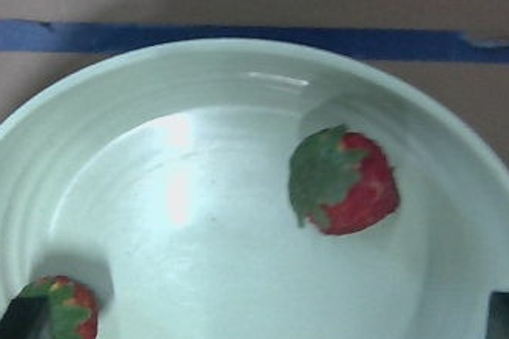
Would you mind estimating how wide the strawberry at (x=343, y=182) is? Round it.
around 3 cm
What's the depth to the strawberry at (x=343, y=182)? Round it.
around 20 cm
